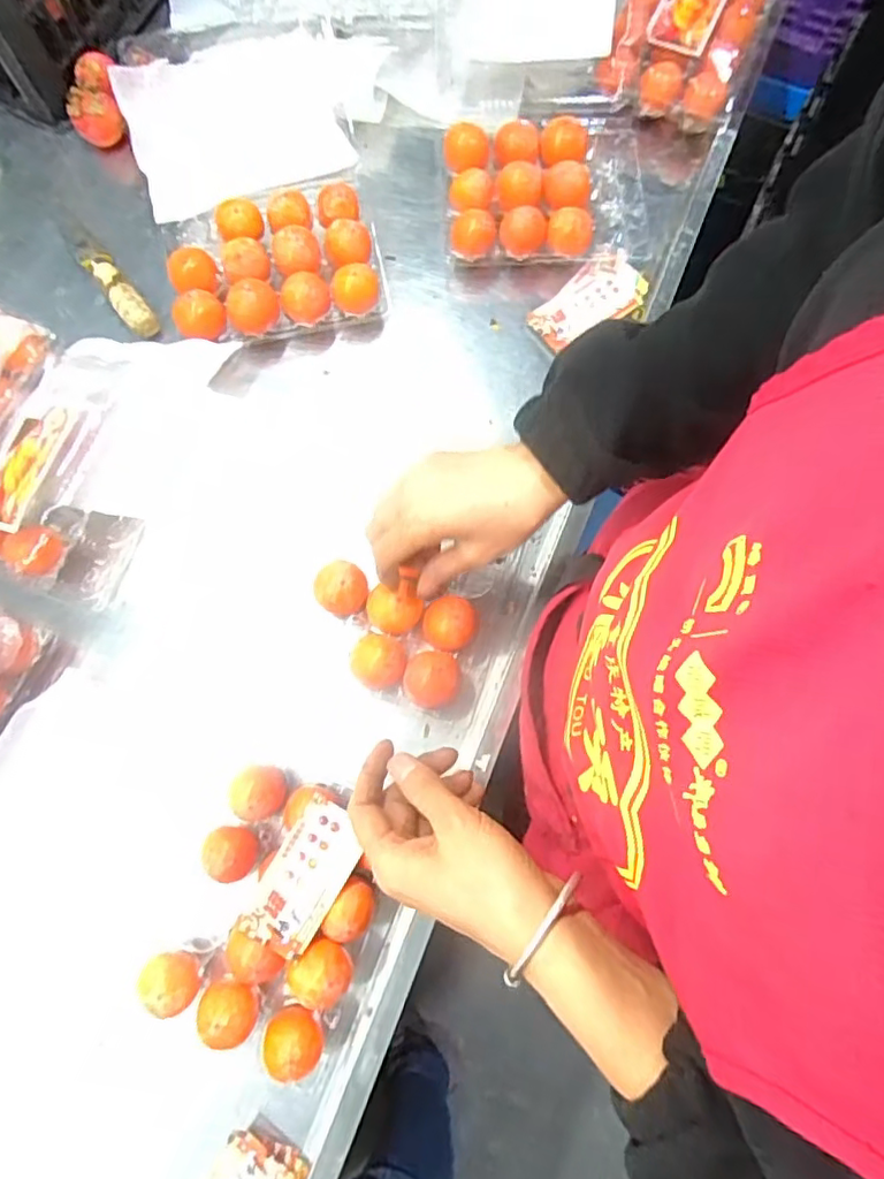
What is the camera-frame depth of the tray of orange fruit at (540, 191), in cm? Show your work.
Opposite edges: (444, 164), (615, 164)
True size across the view ~ 16.6 cm
Size in the image = 615 - 444 = 171 px
Focal length ~ 650 px
Distance = focal length * true size / size in the image = 650 * 16.6 / 171 = 63.1 cm
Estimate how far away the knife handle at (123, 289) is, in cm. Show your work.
Opposite edges: (85, 248), (154, 338)
True size across the view ~ 10.6 cm
Size in the image = sqrt((154 - 85)**2 + (338 - 248)**2) = 113 px
Distance = focal length * true size / size in the image = 650 * 10.6 / 113 = 61.0 cm
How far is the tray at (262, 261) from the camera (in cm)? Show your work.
Opposite edges: (169, 283), (375, 243)
True size across the view ~ 19.5 cm
Size in the image = sqrt((375 - 169)**2 + (283 - 243)**2) = 210 px
Distance = focal length * true size / size in the image = 650 * 19.5 / 210 = 60.4 cm
